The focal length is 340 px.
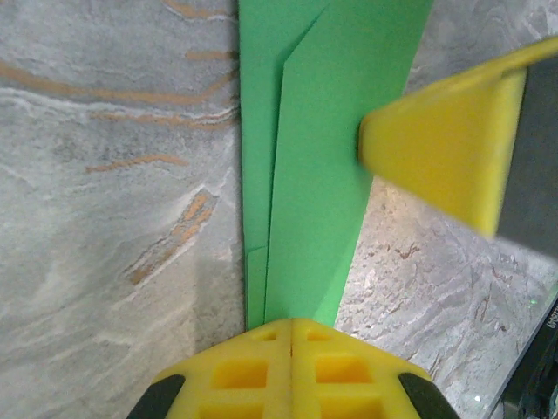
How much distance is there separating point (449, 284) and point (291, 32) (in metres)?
0.129

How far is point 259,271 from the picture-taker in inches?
3.31

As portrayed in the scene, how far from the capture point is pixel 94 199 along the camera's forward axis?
0.061 m

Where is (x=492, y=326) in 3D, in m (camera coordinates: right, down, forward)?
(0.122, 0.068, 0.197)

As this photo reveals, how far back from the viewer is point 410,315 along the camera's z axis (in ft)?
0.446

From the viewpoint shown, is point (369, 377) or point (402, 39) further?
point (402, 39)

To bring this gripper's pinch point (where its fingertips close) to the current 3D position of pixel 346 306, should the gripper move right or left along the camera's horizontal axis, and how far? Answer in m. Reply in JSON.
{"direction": "right", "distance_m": 0.019}

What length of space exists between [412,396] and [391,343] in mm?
80

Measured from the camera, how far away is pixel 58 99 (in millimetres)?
55

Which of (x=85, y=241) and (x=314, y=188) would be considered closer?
(x=85, y=241)

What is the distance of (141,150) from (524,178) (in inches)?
3.06

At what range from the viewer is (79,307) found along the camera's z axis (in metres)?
0.062

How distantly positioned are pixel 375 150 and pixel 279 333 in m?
0.054

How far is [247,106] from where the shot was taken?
0.247 feet

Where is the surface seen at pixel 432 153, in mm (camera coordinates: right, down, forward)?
(36, -14, 81)

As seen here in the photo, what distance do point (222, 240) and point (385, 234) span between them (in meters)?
0.063

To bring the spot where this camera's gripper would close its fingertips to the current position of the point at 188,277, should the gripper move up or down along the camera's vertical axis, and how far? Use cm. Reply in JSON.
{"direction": "up", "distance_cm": 2.0}

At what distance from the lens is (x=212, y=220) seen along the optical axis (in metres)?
0.076

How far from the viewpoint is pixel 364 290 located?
0.376 feet

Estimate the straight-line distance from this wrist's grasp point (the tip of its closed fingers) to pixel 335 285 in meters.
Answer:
0.022

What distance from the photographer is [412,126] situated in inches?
3.29

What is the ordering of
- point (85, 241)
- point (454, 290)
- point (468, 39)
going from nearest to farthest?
point (85, 241), point (468, 39), point (454, 290)

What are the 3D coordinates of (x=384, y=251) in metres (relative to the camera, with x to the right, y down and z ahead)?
(0.035, 0.014, 0.119)

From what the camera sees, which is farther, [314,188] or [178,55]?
[314,188]

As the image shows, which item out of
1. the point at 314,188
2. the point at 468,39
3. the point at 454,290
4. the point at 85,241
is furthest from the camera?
the point at 454,290

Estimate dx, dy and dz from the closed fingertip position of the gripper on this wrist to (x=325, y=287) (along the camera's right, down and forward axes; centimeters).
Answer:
(1.1, -1.2, 0.8)

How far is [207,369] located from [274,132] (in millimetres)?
53
